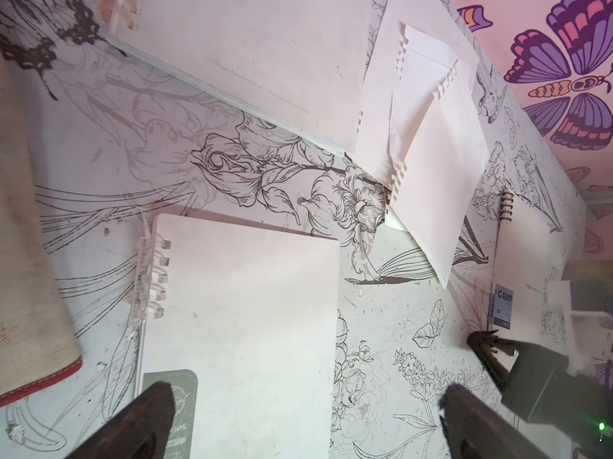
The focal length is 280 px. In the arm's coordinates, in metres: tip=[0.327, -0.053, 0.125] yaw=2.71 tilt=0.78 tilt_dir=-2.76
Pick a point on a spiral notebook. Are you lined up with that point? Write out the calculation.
Spiral notebook: pixel (236, 291)
Where the gripper would land if lowered straight down: (218, 333)
Error right in the picture ≈ 0.011 m
Error up in the picture ≈ 0.026 m
Picture right, in the arm's axes = (cos(yaw), sin(yaw)) = (cos(2.71), sin(2.71)) = (-0.908, 0.418)
Picture up, in the arm's axes = (-sin(yaw), cos(yaw)) = (-0.418, -0.908)
Move = error right × picture right + error up × picture up = 0.011 × (-0.908, 0.418) + 0.026 × (-0.418, -0.908) = (-0.021, -0.019) m
Target = tip + move = (0.327, -0.053) + (-0.021, -0.019) = (0.306, -0.072) m
Distance to move = √((-0.021)² + (-0.019)²) = 0.028 m
Lined up (within 0.02 m)? 0.028 ≥ 0.02, so no
